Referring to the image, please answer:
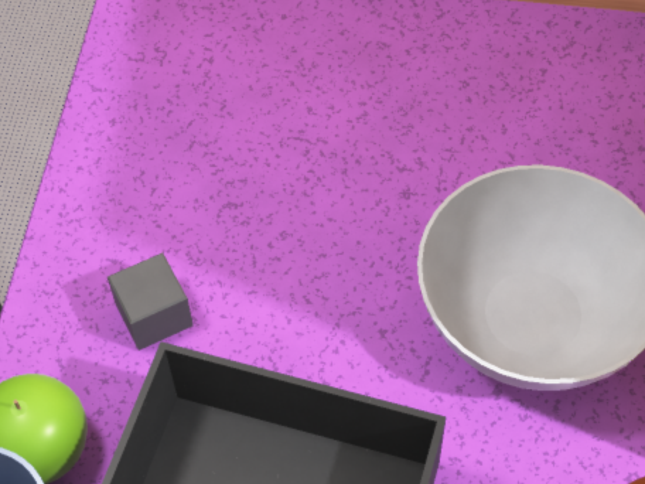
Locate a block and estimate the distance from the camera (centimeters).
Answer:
[150, 300], 90.0 centimeters

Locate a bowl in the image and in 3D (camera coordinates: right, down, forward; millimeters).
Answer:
(543, 276), at (162, 25, 949)

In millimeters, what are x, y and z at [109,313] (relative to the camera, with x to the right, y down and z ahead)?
(-154, 52, 944)

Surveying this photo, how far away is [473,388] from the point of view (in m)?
0.907

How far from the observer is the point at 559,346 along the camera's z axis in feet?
3.015

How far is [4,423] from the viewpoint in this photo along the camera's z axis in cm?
82.8

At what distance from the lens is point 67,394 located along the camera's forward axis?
85.1cm

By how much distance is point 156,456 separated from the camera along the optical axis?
0.881 meters

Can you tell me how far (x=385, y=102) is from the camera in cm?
104.2

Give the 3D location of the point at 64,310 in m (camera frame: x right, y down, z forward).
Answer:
(-0.187, 0.050, 0.946)

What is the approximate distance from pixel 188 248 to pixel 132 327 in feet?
0.321

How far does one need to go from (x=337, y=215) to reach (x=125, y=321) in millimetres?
179

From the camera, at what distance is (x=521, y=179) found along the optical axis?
3.058 ft

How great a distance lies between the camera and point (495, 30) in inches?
42.54
